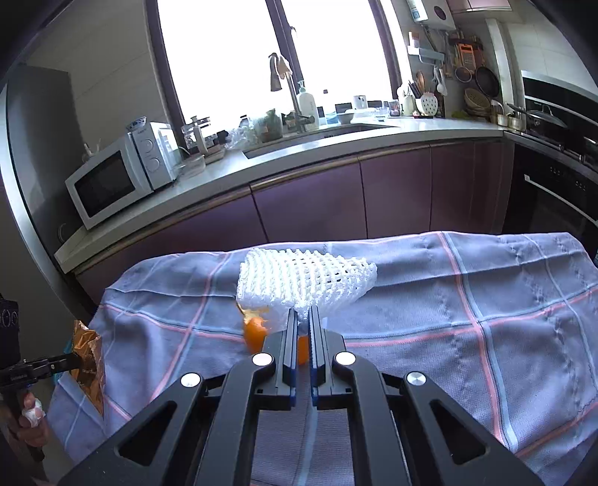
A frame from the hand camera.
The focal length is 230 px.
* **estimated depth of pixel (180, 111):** 886 mm
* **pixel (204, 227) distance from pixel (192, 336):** 414 mm
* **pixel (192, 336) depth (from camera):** 256 mm
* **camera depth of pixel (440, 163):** 745 mm
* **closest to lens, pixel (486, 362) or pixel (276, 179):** pixel (486, 362)
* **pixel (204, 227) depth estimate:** 601 mm
